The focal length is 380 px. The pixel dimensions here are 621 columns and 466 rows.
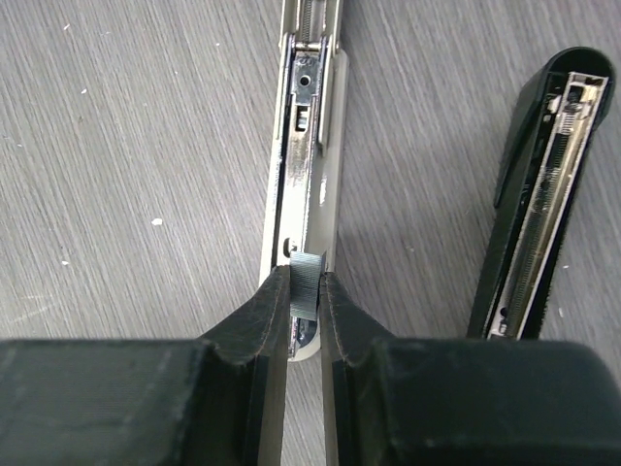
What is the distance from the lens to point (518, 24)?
0.557ft

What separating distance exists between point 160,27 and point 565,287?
0.24 m

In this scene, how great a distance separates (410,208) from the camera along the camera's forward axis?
183 mm

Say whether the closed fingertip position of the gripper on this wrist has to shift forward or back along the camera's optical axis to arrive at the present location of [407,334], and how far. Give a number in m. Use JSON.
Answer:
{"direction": "forward", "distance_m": 0.039}

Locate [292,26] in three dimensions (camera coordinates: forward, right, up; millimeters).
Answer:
(159, -8, 87)

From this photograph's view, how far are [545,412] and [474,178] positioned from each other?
0.16 m

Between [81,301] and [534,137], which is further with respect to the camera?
[81,301]

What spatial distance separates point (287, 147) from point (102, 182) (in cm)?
11.2

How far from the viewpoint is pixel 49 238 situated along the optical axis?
0.21 meters

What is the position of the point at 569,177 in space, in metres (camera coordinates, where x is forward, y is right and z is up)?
(0.148, 0.101, 0.022)

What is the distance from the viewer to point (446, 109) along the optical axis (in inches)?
6.97

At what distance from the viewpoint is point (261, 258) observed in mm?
189

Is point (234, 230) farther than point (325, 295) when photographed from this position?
Yes

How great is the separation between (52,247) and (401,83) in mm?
207

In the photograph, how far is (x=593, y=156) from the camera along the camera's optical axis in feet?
0.56

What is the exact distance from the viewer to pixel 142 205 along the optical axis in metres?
0.20

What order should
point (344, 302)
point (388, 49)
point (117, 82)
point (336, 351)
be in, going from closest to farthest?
1. point (336, 351)
2. point (344, 302)
3. point (388, 49)
4. point (117, 82)

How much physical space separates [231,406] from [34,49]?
0.24 metres

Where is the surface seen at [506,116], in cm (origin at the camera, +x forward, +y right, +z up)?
(17.4, 9.0, 5.3)

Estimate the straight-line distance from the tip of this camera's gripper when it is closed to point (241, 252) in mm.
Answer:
59

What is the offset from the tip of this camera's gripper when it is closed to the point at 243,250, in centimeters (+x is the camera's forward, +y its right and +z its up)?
(4.8, -3.3, 0.8)

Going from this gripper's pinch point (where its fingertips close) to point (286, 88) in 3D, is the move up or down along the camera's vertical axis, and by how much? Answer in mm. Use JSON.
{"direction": "up", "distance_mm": 79}

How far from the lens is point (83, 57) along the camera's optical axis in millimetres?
201

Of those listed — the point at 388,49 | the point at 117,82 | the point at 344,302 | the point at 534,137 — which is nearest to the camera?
the point at 344,302

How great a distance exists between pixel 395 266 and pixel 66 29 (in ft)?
0.70

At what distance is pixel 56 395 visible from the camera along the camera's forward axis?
3.1cm
